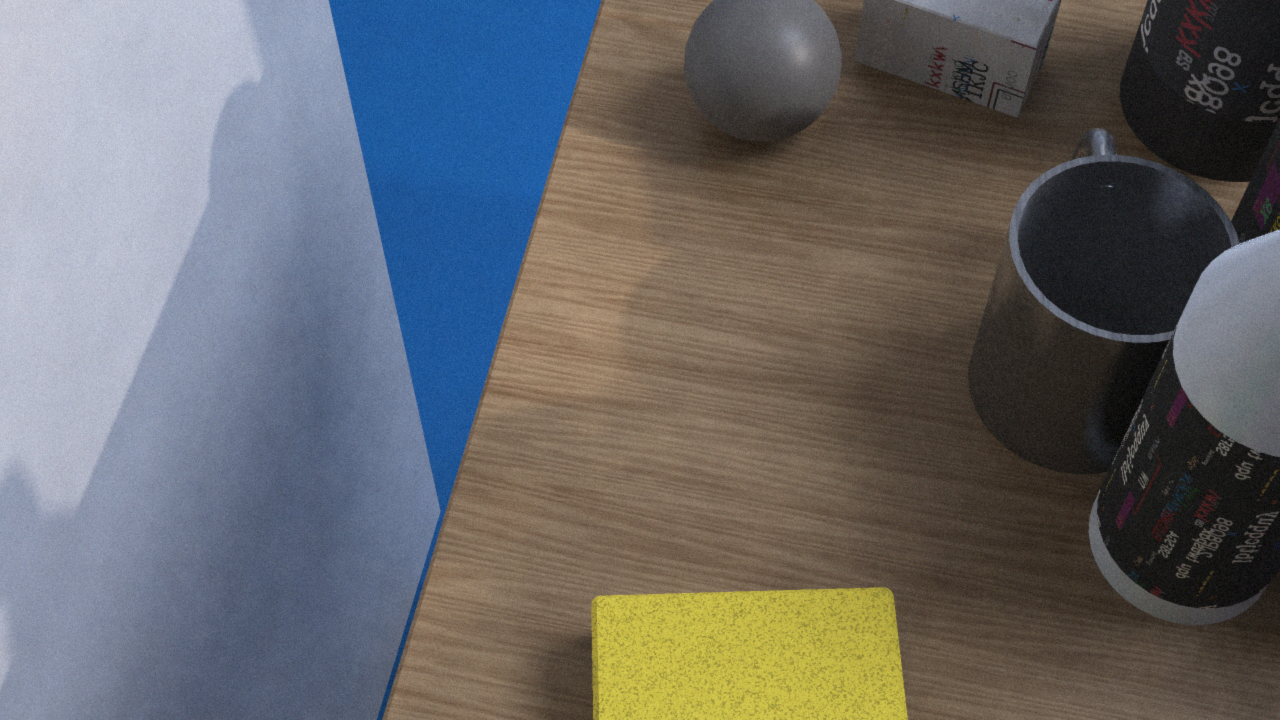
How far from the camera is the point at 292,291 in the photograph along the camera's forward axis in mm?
1078

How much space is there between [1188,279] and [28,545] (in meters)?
0.500

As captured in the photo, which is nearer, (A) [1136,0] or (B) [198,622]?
(A) [1136,0]

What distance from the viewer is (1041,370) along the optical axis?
25.19 inches

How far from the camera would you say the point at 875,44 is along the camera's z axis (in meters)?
0.781

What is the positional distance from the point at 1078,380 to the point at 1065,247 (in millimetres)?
79

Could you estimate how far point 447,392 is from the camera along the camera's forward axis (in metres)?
1.679

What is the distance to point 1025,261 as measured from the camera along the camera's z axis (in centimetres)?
68.8

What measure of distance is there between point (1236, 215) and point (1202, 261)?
0.191 ft

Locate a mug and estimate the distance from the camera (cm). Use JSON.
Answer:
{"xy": [1104, 275], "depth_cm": 70.5}

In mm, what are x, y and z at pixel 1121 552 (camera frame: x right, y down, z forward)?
(174, 70, 642)

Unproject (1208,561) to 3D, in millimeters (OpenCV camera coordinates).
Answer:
(195, 69, 610)

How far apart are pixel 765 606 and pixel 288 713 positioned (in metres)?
0.697

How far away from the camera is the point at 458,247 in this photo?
5.797 feet

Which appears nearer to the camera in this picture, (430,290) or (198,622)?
(198,622)

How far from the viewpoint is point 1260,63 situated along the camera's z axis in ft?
2.290

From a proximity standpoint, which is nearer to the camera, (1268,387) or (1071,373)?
(1268,387)

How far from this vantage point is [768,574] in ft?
2.180
